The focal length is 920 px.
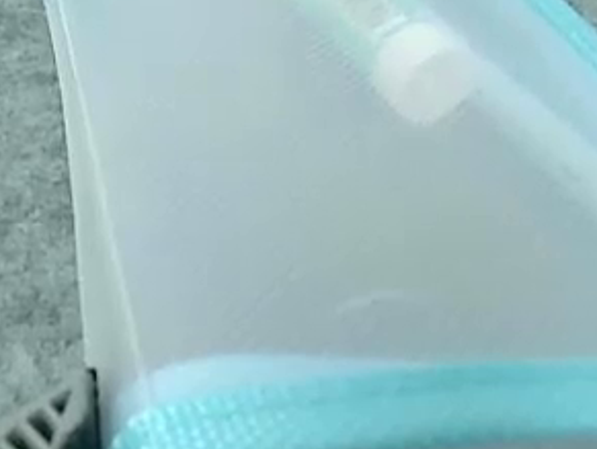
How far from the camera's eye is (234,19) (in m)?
0.241

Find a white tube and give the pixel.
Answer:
(362, 13)

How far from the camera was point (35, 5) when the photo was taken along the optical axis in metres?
0.263

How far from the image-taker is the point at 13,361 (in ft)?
0.664

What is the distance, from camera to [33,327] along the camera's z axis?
0.208 metres

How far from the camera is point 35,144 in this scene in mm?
236

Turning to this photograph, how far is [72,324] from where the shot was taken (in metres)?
0.208

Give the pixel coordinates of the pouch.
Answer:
(372,238)

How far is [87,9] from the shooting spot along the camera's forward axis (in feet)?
0.783
